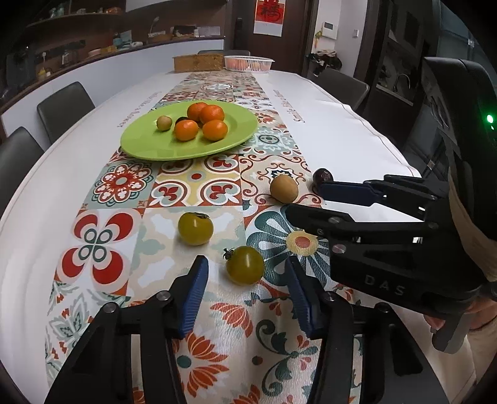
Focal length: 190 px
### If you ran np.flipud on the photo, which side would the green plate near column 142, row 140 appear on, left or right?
Left

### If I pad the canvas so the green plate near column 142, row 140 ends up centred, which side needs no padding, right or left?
Right

